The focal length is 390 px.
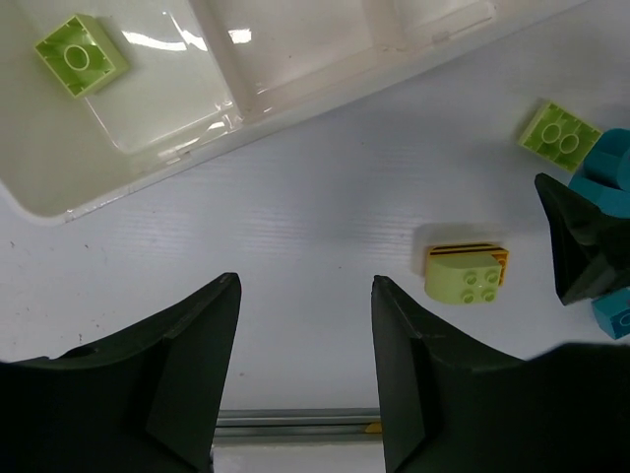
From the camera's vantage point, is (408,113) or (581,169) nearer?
(408,113)

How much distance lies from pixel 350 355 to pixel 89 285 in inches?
8.88

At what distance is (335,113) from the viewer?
0.26m

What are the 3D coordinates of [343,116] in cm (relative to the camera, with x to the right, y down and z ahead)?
(1.9, -8.2, 25.8)

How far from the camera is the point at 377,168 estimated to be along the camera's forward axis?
0.28 m

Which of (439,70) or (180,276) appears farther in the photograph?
(180,276)

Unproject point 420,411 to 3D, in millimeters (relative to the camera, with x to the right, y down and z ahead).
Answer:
(21, 33, 75)

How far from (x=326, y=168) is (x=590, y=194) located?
191mm

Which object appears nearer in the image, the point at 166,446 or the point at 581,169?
the point at 166,446

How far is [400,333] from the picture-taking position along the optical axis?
94 mm

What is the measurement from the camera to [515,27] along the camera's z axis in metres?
0.16

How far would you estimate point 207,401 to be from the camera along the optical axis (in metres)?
0.11

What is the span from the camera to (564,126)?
25.3cm

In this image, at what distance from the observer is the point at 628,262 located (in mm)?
136

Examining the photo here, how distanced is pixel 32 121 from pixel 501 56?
0.28 m

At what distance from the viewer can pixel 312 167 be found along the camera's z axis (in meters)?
0.27

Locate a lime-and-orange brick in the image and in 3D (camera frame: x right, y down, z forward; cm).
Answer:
[468,273], at (11.0, 2.4, 27.6)

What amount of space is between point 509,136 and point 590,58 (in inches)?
2.65
